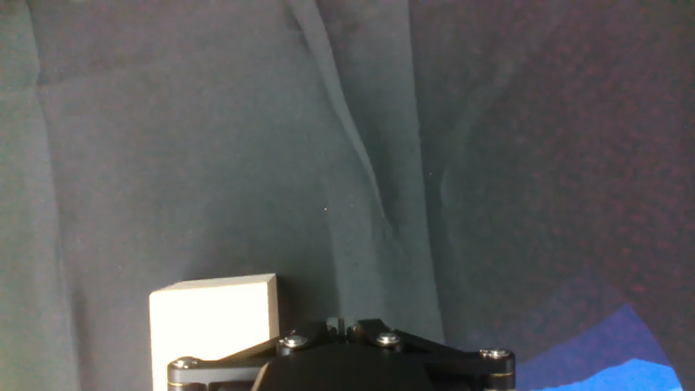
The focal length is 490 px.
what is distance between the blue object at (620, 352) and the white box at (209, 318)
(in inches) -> ~10.4 inches
